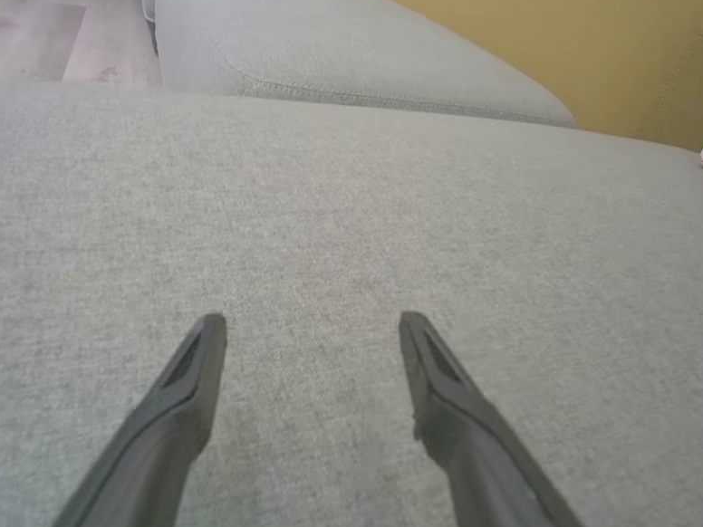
Query: What depth would a depth sensor at the camera report for point x=210, y=320? Reply in plain English.
Result: Looks like 99 millimeters.
Query: checking depth order, point x=48, y=189 or point x=304, y=442 nearer the camera? Reply in plain English.
Result: It's point x=304, y=442.
Query: Where along the depth axis is point x=168, y=114, counting from the camera? Reply in plain English.
Result: It's roughly 241 millimeters from the lens.
Query: Distance of point x=92, y=206 from the lens? Reply in plain English.
Result: I'd estimate 156 millimeters.
Query: What's the straight distance from point x=48, y=189 over to point x=287, y=217? Reply in plain English.
Result: My estimate is 91 millimeters.
Query: What distance is there between point x=96, y=178 and point x=210, y=320? Reply in plain English.
Result: Roughly 110 millimeters in a straight line.
Query: I want to know how far point x=92, y=206 is from point x=304, y=442. Reply in plain English.
Result: That's roughly 117 millimeters.
Query: Give the depth of point x=96, y=178 relative to the camera. Reply in plain English.
Result: I'd estimate 170 millimeters.
